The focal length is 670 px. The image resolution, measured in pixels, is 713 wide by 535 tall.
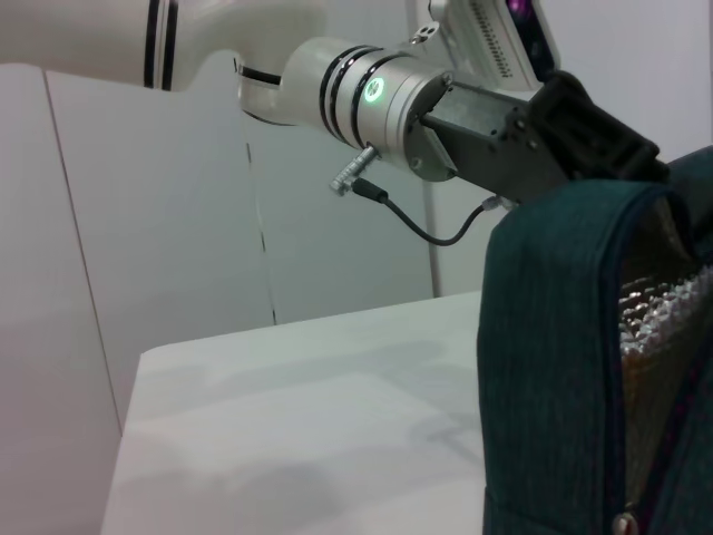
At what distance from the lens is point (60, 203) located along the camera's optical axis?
1.388 m

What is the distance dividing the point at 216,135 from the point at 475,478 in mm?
1139

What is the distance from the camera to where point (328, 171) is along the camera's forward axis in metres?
1.507

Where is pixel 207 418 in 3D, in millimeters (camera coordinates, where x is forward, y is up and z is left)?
(572, -125, 132)

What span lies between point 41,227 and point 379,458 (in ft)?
3.732

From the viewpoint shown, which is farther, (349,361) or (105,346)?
(105,346)

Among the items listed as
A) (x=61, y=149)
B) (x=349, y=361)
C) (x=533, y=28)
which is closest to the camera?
(x=533, y=28)

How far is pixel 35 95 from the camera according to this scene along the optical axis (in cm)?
134.8

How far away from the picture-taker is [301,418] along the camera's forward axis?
561 mm

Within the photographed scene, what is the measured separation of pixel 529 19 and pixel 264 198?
113.7 cm

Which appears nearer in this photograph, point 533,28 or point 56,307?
point 533,28

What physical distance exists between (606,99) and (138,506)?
65.7 cm

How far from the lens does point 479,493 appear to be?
0.443 meters

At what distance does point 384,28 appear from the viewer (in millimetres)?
1449

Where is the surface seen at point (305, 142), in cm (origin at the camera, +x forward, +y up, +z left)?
(148.5, 28.2, 12.9)

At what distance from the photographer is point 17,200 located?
1.370 metres

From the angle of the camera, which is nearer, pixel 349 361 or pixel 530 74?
pixel 530 74

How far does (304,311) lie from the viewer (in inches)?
60.93

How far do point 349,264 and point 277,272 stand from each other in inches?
6.51

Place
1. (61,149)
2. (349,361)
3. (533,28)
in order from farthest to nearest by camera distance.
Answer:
(61,149) > (349,361) > (533,28)

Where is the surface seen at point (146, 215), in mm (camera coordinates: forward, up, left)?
(1431, 115, 460)

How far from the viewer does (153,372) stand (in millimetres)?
681

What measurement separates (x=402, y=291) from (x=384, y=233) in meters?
0.147
